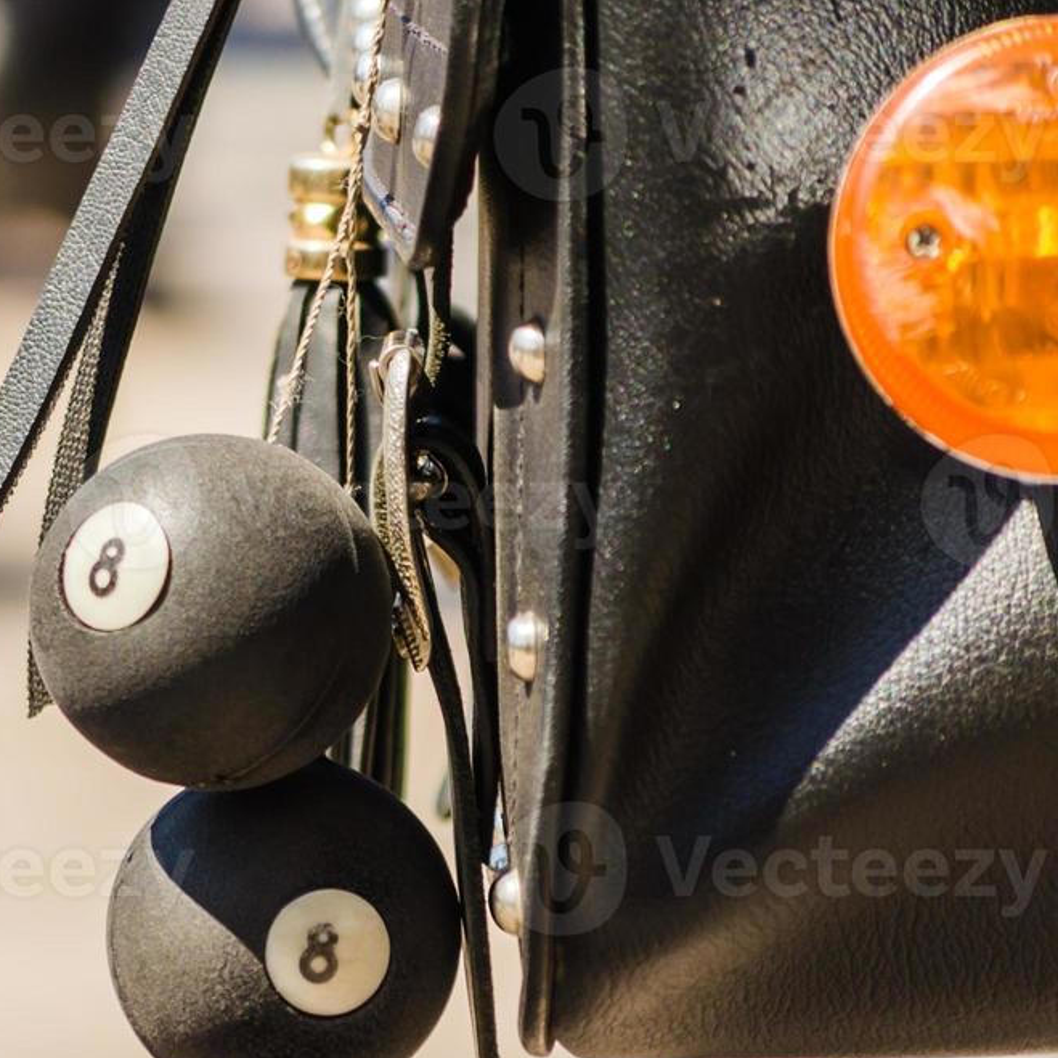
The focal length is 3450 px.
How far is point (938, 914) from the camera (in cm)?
52.8
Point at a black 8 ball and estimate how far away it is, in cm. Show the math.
Position in the image: (283, 939)
Edges: (119, 992), (450, 878)
Size in the image = sqrt((450 - 119)^2 + (992 - 878)^2) = 350 px
Actual size: about 5.9 cm
Depth = focal length * actual size / size in the image = 3450 * 5.9 / 350 = 58.2 cm
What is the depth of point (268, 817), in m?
0.581
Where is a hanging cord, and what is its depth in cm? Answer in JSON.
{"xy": [345, 227], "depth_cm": 64.8}
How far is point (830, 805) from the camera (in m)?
0.522
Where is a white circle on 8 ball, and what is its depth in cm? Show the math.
Position in the image: (326, 952)
Edges: (307, 1013), (349, 891)
Size in the image = sqrt((349 - 307)^2 + (1013 - 891)^2) = 129 px
Actual size: about 2.2 cm
Depth = focal length * actual size / size in the image = 3450 * 2.2 / 129 = 58.8 cm
